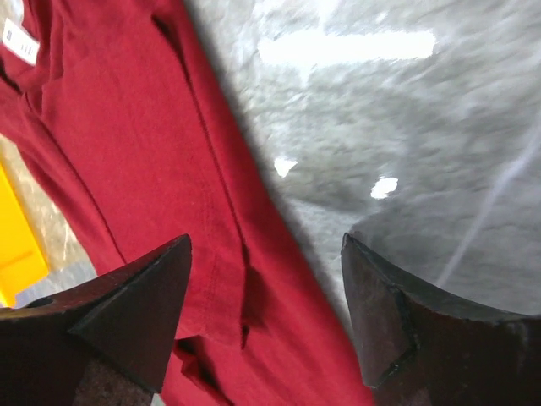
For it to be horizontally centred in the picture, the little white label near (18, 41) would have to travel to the right.
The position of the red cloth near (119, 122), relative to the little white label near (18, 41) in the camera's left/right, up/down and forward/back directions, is 0.089 metres right, 0.066 metres down and 0.035 metres back.
